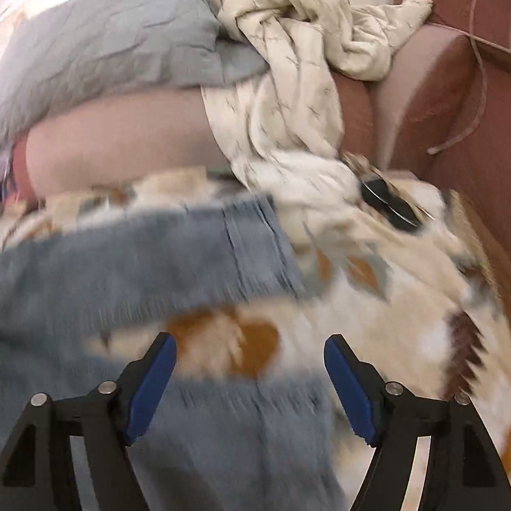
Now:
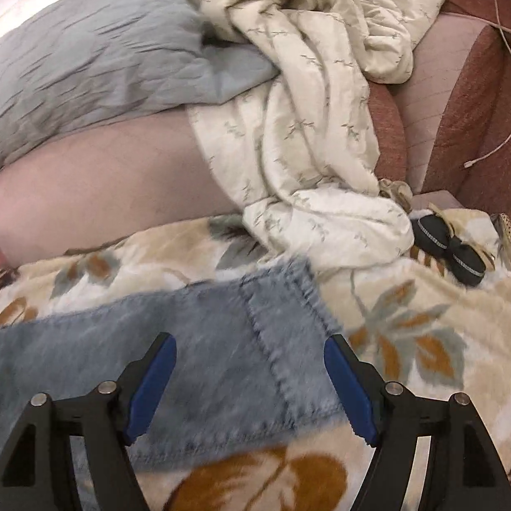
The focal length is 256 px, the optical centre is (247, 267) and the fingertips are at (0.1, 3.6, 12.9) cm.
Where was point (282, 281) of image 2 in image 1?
[252, 208]
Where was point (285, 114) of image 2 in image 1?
[270, 98]
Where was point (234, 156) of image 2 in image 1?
[230, 124]
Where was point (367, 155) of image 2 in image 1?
[326, 130]
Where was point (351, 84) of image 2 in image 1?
[317, 79]
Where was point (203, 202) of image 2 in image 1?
[205, 155]
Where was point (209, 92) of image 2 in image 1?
[217, 78]
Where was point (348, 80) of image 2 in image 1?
[315, 76]
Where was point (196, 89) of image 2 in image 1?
[207, 75]
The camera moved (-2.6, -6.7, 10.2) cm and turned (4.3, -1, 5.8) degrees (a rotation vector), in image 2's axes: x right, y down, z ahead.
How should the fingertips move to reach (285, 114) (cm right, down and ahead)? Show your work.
Match in image 1: (270, 98)
Lens distortion: too large to triangulate
Depth ≈ 24.1 cm
Right of the camera ≈ 4.2 cm
Down from the camera ≈ -16.7 cm
From the fingertips = (right, down, depth) - fingertips = (4.2, -16.7, 24.1) - (0.1, 3.6, 12.9) = (4.1, -20.3, 11.2) cm
Between the fingers? no
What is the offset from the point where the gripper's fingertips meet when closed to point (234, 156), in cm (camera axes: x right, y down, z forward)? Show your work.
Match in image 1: (230, 124)
Lens distortion: too large to triangulate
Depth ≈ 26.7 cm
Right of the camera ≈ -1.5 cm
Down from the camera ≈ -12.5 cm
From the fingertips = (right, down, depth) - fingertips = (-1.5, -12.5, 26.7) - (0.1, 3.6, 12.9) = (-1.6, -16.1, 13.8) cm
Between the fingers? no
